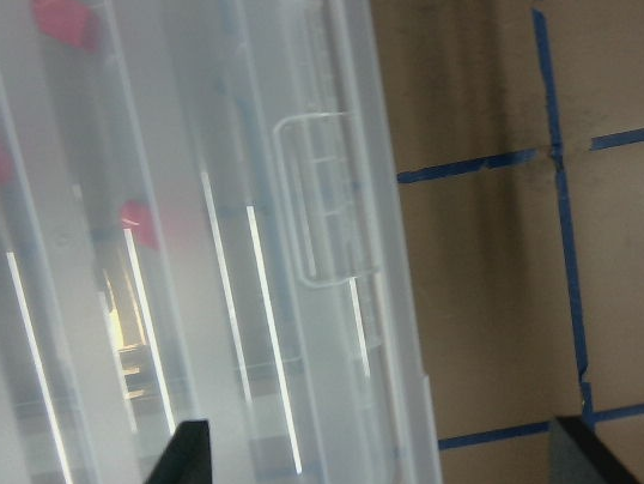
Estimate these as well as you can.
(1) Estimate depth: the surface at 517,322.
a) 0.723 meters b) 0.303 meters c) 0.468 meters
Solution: c)
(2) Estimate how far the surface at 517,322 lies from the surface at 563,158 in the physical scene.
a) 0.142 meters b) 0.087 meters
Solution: a)
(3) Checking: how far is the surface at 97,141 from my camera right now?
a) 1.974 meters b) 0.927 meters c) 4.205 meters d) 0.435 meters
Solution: d)
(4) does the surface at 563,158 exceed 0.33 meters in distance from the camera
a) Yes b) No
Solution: a)
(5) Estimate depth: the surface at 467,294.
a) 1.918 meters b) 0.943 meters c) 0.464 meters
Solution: c)
